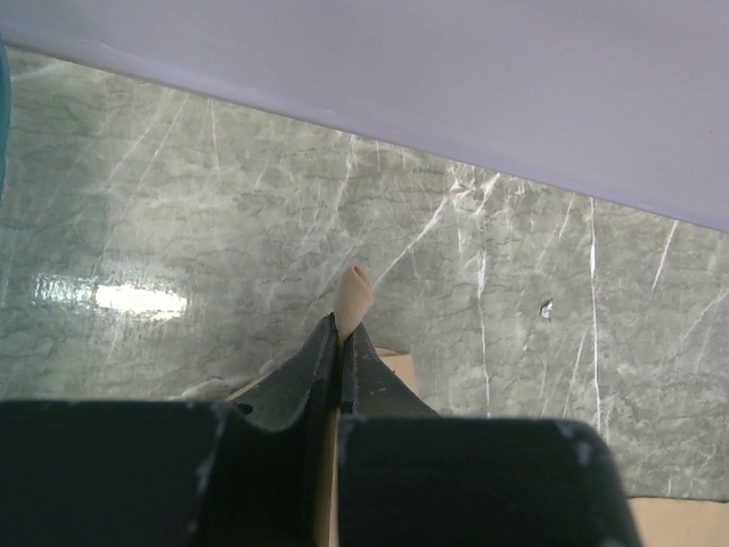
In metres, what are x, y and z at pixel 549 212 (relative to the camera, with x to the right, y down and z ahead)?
(0.137, -0.047, 0.325)

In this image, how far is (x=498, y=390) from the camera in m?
0.306

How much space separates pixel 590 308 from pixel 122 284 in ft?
1.038

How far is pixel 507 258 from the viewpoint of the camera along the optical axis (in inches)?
12.28

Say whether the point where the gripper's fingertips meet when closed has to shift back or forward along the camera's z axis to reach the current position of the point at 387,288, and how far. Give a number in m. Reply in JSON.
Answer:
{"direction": "forward", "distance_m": 0.132}

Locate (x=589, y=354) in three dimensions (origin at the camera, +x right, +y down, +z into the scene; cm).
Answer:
(17.1, 5.9, 33.3)

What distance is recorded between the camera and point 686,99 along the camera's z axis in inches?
14.69

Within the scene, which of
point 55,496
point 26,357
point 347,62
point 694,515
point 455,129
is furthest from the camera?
point 694,515

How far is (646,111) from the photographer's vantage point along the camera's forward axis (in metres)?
0.359

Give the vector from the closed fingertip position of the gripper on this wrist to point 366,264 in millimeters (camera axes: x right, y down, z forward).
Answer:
(8, -25, 128)

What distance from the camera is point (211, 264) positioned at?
0.813 ft

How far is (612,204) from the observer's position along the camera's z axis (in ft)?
1.133

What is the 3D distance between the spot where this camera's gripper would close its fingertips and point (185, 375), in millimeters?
134

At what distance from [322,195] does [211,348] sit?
109 millimetres

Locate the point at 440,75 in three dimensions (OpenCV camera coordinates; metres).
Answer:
(0.052, -0.135, 0.298)

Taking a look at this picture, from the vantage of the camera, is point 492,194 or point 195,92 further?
point 492,194

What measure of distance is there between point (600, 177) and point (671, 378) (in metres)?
0.176

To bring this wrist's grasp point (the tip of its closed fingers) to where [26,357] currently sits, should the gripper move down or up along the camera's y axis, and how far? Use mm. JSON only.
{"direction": "down", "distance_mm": 22}

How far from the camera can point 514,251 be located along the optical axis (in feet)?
1.030

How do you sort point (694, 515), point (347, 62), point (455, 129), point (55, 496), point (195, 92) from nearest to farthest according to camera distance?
point (55, 496)
point (195, 92)
point (347, 62)
point (455, 129)
point (694, 515)

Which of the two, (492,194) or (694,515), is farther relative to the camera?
(694,515)

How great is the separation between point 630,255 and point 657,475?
177 millimetres

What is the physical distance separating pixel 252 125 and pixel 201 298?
0.103 metres

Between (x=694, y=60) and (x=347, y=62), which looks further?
(x=694, y=60)

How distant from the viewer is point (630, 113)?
0.353 metres

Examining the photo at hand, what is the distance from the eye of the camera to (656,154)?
1.184ft

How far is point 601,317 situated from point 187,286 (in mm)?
296
